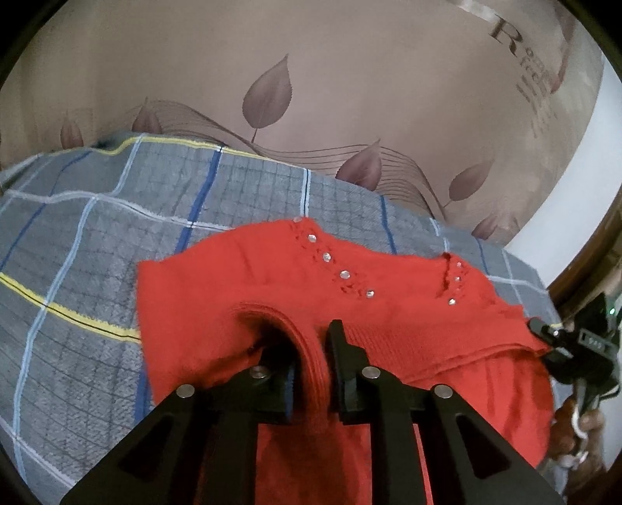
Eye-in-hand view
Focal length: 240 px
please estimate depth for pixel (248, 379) 74mm
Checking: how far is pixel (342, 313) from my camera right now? 162mm
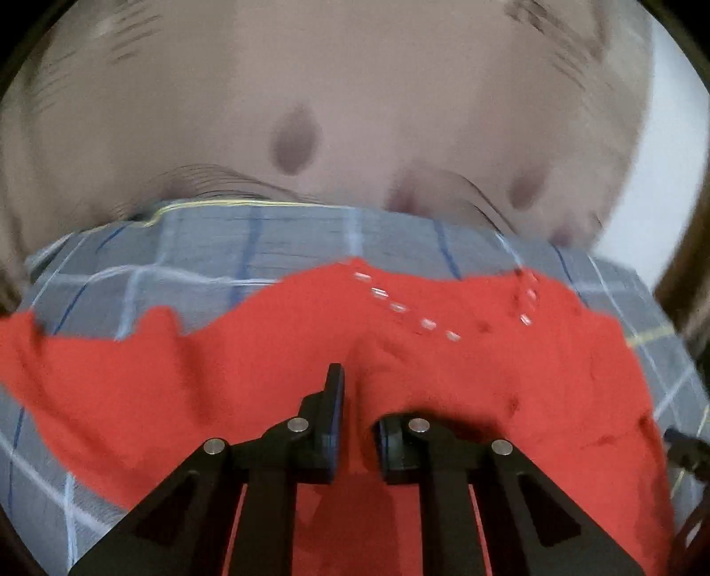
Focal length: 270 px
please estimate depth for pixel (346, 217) 288mm
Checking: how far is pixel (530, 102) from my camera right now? 187mm
